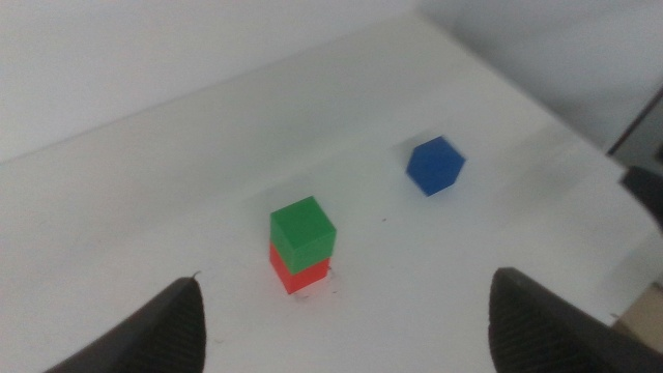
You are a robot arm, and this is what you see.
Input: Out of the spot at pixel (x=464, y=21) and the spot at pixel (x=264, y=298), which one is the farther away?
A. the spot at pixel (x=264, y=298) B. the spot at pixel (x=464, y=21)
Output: B.
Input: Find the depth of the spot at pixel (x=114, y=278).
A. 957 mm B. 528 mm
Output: B.
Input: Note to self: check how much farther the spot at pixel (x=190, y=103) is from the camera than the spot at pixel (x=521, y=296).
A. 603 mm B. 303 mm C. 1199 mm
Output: A.
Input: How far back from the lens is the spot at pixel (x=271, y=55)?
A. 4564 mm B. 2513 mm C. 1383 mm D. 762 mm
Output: D.
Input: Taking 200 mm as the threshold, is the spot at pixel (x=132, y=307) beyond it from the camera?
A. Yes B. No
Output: A.
